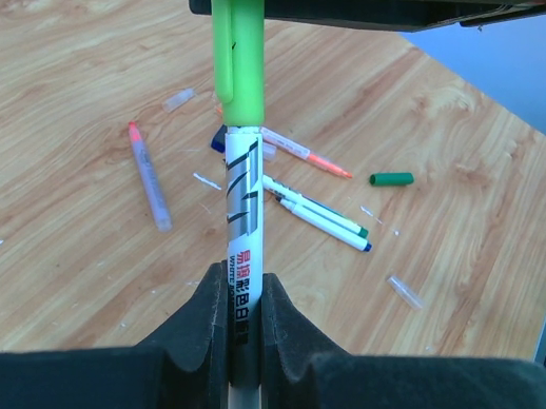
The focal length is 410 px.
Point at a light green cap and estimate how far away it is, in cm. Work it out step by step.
Pixel: (236, 10)
Endpoints: (214, 58), (262, 58)
Apparent size = 262 - 214 = 48 px
Real size ≈ 1.2 cm
Depth = focal length · real size / apparent size = 410 · 1.2 / 48 = 10.2 cm
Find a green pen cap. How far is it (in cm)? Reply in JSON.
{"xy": [382, 178], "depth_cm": 38.0}
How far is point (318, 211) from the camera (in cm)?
34.0
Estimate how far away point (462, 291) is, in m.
0.35
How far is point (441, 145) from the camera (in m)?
0.44
